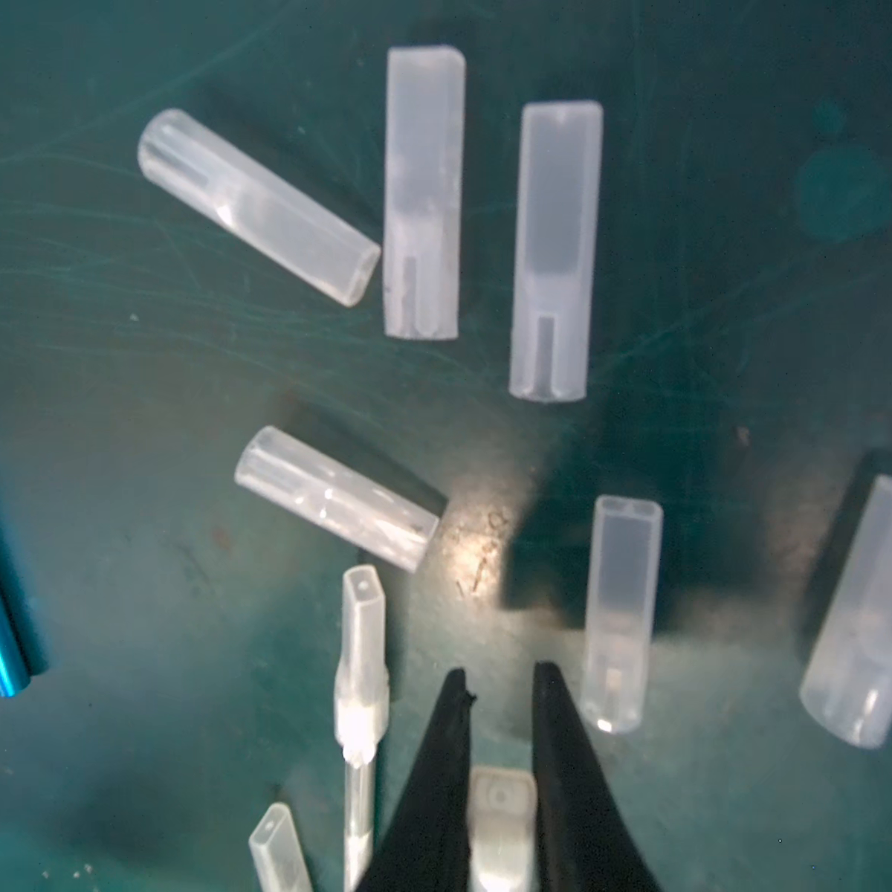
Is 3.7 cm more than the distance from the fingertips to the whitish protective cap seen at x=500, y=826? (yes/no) Yes
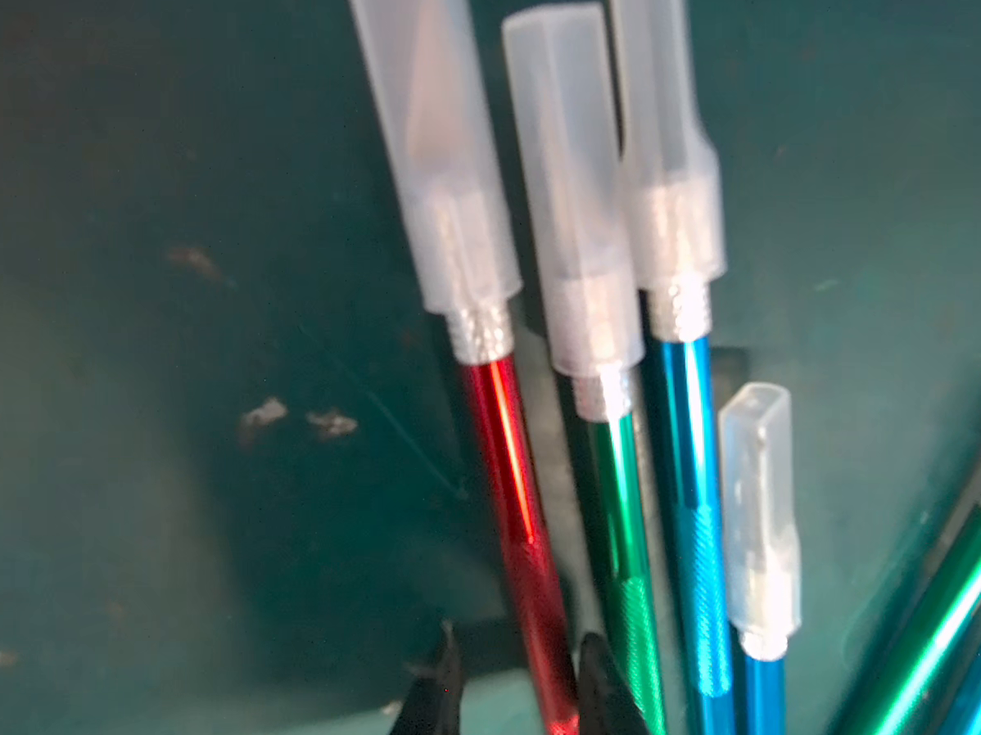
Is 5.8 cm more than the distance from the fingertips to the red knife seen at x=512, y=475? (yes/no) Yes
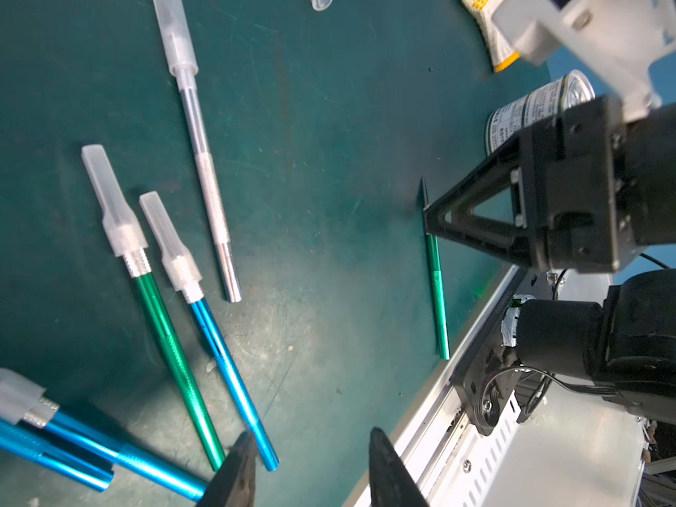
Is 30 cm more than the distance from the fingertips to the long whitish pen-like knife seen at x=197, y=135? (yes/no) Yes
